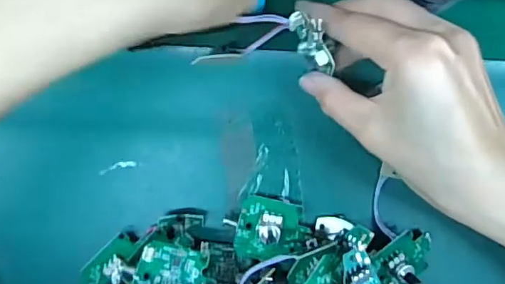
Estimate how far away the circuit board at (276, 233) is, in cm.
29.4
